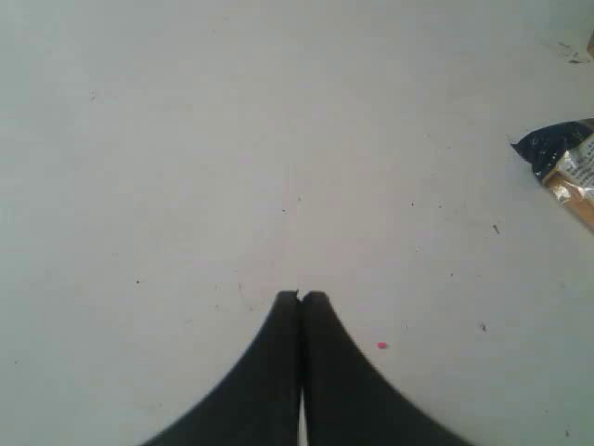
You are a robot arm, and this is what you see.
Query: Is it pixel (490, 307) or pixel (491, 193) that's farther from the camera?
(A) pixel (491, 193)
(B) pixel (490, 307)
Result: A
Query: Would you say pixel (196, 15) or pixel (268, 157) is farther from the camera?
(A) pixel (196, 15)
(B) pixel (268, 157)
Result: A
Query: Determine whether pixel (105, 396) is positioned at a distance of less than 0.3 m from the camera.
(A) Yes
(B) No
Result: A
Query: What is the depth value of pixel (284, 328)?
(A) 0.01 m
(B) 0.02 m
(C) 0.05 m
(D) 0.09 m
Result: D
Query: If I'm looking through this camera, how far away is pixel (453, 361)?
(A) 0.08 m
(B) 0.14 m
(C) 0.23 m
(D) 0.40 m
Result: C
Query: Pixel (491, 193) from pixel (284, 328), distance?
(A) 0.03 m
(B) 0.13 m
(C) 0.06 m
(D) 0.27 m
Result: D
